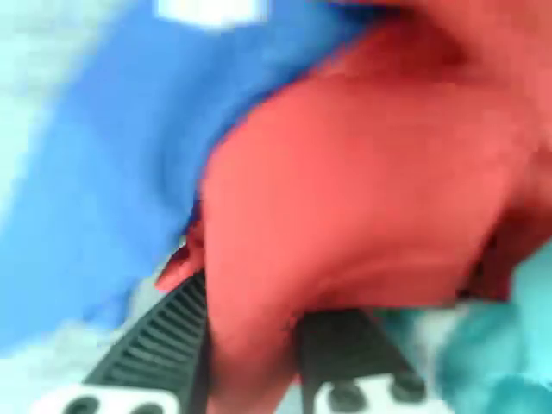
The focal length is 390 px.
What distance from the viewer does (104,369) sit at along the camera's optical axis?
0.08 m

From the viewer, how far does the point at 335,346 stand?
0.09 metres

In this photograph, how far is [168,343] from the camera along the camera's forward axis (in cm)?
9.2

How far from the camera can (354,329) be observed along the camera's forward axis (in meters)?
0.10

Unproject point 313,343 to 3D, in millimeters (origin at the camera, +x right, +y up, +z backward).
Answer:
(11, -33, -94)

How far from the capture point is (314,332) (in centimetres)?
9.9

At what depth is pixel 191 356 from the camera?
8.9 centimetres

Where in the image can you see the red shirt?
(362, 172)

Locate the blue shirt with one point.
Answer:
[112, 172]

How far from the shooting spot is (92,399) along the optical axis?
74 millimetres

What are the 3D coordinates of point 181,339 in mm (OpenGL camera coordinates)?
(-21, -32, -94)

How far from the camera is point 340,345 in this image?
0.304 ft
